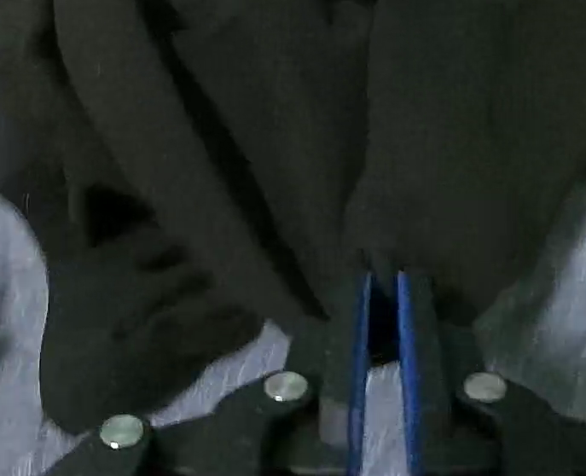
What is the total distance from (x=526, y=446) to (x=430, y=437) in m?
0.015

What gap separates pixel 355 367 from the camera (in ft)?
0.294

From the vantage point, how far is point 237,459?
7.1cm

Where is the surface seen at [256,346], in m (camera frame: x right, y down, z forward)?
(-0.020, 0.056, 0.266)

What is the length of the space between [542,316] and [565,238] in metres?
0.039

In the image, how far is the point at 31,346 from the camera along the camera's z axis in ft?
1.044

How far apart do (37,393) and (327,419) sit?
0.294 meters

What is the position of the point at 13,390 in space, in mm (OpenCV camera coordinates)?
(-193, 109, 313)

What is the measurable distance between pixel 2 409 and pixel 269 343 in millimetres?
208

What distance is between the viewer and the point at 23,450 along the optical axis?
296mm

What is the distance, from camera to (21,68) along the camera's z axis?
251 mm

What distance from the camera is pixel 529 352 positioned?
22.1cm

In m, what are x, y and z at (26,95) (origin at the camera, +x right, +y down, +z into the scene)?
(-0.150, -0.071, 0.255)

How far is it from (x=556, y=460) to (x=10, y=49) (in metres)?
0.302

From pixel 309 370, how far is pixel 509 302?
168 mm

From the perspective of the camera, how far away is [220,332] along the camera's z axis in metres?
0.263

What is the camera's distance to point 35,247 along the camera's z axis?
1.117 ft

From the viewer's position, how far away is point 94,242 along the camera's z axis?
0.277 m
